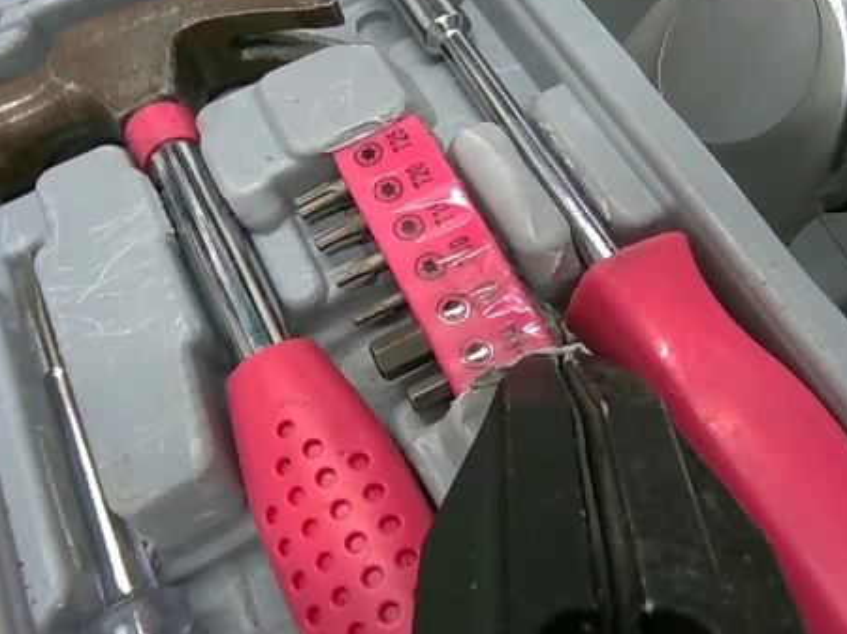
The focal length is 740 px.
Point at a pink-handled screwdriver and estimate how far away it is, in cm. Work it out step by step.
Position in the image: (337, 505)
Endpoints: (236, 443), (358, 393)
Apparent span = sqrt((358 - 236)**2 + (443 - 393)**2) = 132 px
Physical span ~ 1.8 cm
Distance from the camera = focal length * physical span / apparent span = 740 * 1.8 / 132 = 10.1 cm
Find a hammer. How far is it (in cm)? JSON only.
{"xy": [191, 44], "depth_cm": 12.7}
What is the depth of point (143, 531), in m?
0.096
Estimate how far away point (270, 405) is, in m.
0.100
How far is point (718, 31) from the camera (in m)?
0.224
